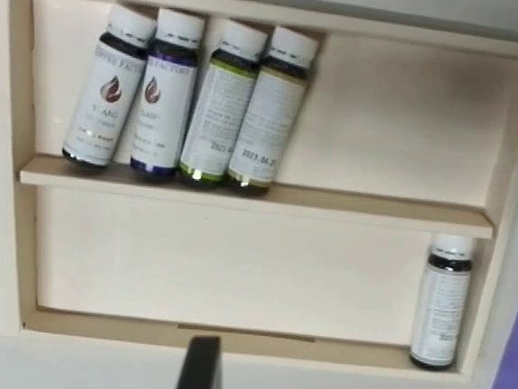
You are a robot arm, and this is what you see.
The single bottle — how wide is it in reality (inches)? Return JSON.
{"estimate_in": 0.9}
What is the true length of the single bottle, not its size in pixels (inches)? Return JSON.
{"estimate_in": 3.0}
